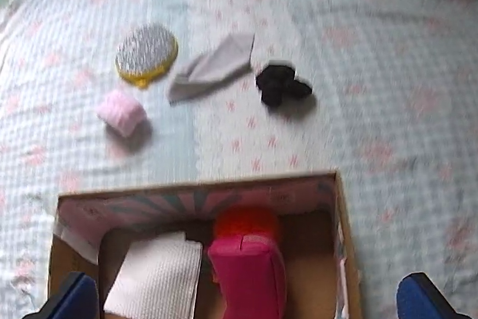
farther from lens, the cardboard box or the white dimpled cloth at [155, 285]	the cardboard box
